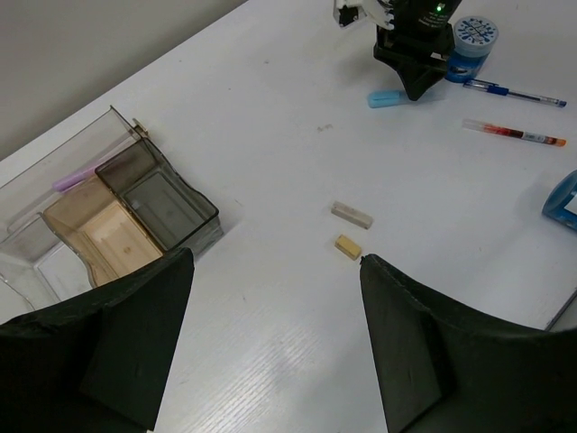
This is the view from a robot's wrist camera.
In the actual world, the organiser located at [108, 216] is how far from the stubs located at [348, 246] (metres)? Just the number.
0.335
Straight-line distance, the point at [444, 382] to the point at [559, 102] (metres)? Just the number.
0.636
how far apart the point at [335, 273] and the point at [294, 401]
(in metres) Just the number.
0.156
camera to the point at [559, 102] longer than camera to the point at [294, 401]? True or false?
true
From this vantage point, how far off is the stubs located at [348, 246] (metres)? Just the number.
0.443
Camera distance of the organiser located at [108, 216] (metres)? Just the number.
0.497
